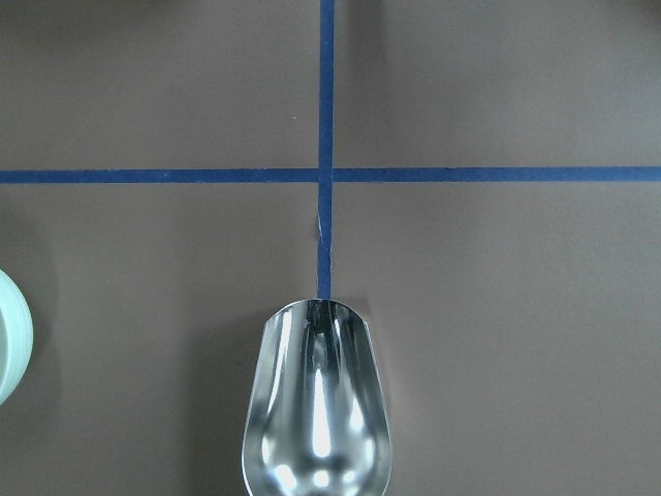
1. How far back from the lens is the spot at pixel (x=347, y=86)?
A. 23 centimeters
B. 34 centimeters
B
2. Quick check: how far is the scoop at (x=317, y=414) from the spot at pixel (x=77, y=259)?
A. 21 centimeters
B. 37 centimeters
A
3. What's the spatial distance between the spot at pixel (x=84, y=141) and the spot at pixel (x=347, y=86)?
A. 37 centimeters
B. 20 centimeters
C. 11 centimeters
B
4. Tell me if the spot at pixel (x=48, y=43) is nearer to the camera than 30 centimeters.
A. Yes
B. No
B
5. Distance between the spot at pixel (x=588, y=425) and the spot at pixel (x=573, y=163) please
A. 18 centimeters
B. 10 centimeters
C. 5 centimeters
A
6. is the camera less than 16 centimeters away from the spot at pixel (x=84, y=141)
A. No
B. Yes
A
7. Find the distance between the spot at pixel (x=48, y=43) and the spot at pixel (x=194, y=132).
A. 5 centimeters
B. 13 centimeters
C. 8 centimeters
B
